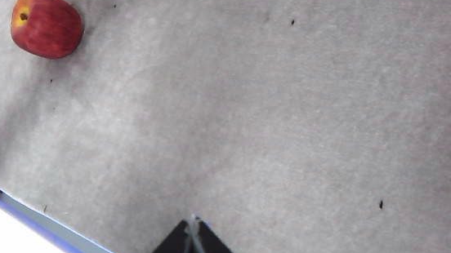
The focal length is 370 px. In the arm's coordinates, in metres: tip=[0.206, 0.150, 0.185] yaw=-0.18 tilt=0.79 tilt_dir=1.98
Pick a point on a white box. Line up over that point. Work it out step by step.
White box: pixel (18, 248)
Spot straight below the gripper: (306, 244)
Error right in the picture: about -0.342 m
Error up in the picture: about -0.004 m
Picture right, in the arm's axes = (cos(yaw), sin(yaw)) = (cos(-0.18), sin(-0.18)) = (0.984, -0.179)
Picture up, in the arm's axes = (-sin(yaw), cos(yaw)) = (0.179, 0.984)
Move = error right * picture right + error up * picture up = -0.342 * (0.984, -0.179) + (-0.004) * (0.179, 0.984) = (-0.337, 0.057) m
New position = tip + move = (0.206, 0.150) + (-0.337, 0.057) = (-0.131, 0.207) m
Length of the move = sqrt((-0.337)^2 + 0.057^2) = 0.342 m
Lined up already (within 0.02 m)? 0.342 >= 0.02, so no
